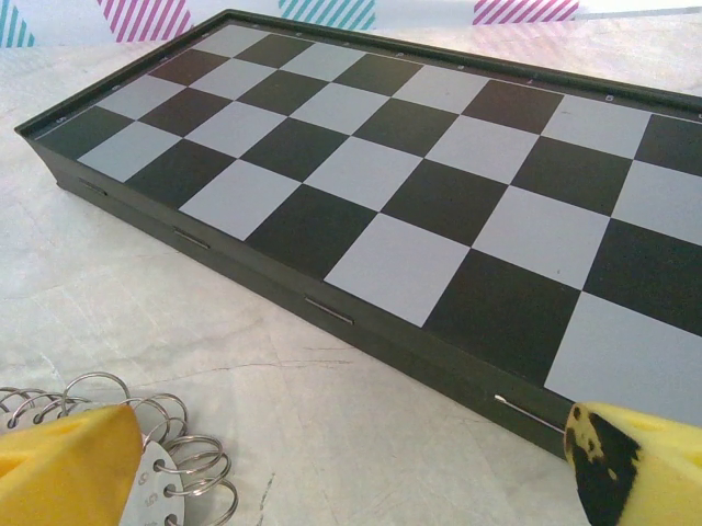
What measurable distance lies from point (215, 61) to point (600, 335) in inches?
10.63

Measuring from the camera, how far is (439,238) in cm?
16.7

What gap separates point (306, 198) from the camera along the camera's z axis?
0.617 feet

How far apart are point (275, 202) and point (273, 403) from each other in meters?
0.085

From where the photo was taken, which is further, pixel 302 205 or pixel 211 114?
pixel 211 114

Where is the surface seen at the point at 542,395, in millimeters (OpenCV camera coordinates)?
(58, 38, 126)

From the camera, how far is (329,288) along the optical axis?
0.514 ft

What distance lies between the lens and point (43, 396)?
0.179 m

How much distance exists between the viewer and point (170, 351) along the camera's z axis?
19.2cm

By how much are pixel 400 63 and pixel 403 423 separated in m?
0.203

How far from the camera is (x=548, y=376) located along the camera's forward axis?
128 mm

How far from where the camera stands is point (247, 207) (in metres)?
0.188

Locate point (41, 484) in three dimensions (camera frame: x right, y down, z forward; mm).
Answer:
(-47, 34, 65)

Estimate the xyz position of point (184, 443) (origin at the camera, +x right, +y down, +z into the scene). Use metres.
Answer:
(-0.062, 0.069, 0.165)

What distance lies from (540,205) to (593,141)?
0.052 metres

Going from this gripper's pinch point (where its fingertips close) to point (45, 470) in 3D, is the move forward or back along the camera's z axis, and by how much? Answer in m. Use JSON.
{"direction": "back", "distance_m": 0.027}

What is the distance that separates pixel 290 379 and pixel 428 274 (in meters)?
0.072

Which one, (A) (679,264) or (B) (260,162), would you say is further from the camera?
(B) (260,162)

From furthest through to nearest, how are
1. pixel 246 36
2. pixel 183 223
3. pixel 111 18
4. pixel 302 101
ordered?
pixel 111 18
pixel 246 36
pixel 302 101
pixel 183 223

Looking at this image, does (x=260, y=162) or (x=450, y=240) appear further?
(x=260, y=162)

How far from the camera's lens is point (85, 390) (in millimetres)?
183

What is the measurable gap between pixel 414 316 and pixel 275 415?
7.0cm

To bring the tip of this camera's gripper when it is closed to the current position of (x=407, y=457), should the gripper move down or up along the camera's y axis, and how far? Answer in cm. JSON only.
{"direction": "down", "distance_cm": 3.5}

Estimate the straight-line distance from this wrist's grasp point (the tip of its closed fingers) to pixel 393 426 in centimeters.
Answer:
7.6

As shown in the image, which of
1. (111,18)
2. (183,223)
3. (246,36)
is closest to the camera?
(183,223)

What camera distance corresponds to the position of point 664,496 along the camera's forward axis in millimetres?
66

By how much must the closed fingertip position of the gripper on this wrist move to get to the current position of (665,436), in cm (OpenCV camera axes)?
(5.3, -0.6, -2.0)
